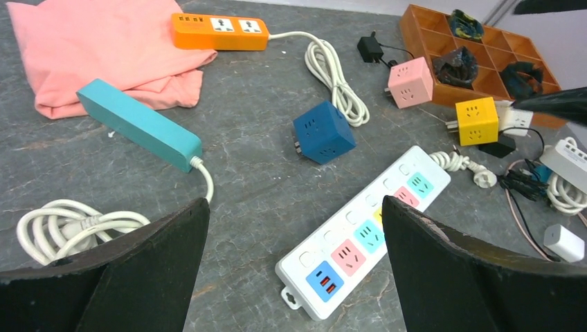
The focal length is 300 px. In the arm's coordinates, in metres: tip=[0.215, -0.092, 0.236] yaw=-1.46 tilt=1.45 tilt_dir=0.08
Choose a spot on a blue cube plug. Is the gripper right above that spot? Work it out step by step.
Blue cube plug: at (322, 128)
Spot straight below the gripper: (248, 288)
Error right in the image ≈ 0.074 m
Error up in the image ≈ 0.190 m
Image right, in the arm's axes = (cos(yaw), sin(yaw)) = (cos(-1.46), sin(-1.46)) = (0.111, -0.994)
Image up, in the arm's axes = (-sin(yaw), cos(yaw)) = (0.994, 0.111)
Move = error right × image right + error up × image up = 0.074 × (0.111, -0.994) + 0.190 × (0.994, 0.111) = (0.197, -0.052) m
Target = tip + move = (0.215, -0.092) + (0.197, -0.052) = (0.412, -0.144) m
Length of the move = √(0.197² + (-0.052)²) = 0.204 m
Lined up (within 0.02 m)? 0.204 ≥ 0.02, so no
